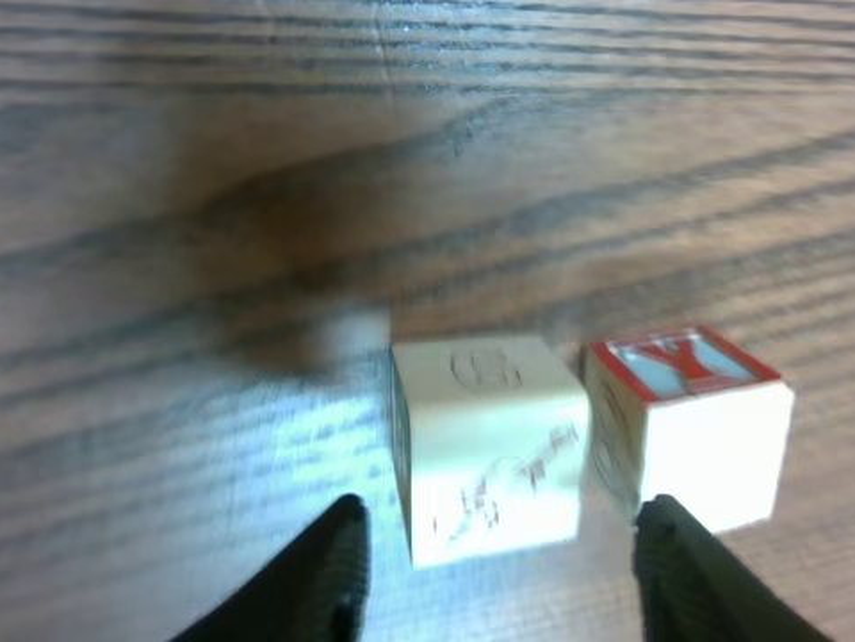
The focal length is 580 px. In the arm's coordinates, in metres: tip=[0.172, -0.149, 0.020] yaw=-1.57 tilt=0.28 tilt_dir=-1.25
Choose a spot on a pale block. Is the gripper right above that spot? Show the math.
Pale block: pixel (488, 400)
Where the gripper would land: (489, 521)
Gap right in the image ≈ 0.000 m
Gap up in the image ≈ 0.021 m
Image right, in the arm's axes = (cos(yaw), sin(yaw)) = (cos(-1.57), sin(-1.57)) = (0.001, -1.000)
Image up, in the arm's axes = (-sin(yaw), cos(yaw)) = (1.000, 0.001)
Move = gap right × image right + gap up × image up = 0.000 × (0.001, -1.000) + 0.021 × (1.000, 0.001) = (0.021, 0.000) m
New position = tip + move = (0.172, -0.149) + (0.021, 0.000) = (0.193, -0.149) m
Distance to move = √(0.021² + 0.000²) = 0.021 m
Lined up (within 0.02 m)? 0.021 ≥ 0.02, so no
